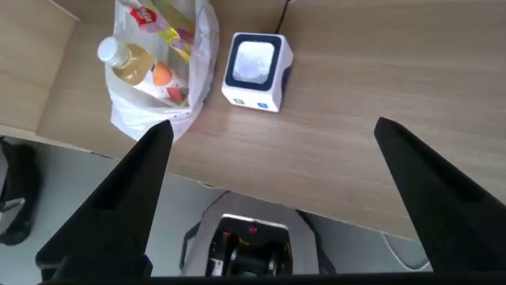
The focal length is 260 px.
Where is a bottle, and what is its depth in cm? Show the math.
Location: (139, 70)
Endpoints: (134, 86), (154, 57)
Apparent size = sqrt((154 - 134)^2 + (86 - 57)^2) = 35 px
Physical size ≈ 5.9 cm
Distance from the camera = focal length * physical size / apparent size = 260 * 5.9 / 35 = 43.8 cm
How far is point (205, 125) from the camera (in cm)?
48.4
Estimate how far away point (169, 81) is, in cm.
47.2
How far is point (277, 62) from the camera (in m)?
0.408
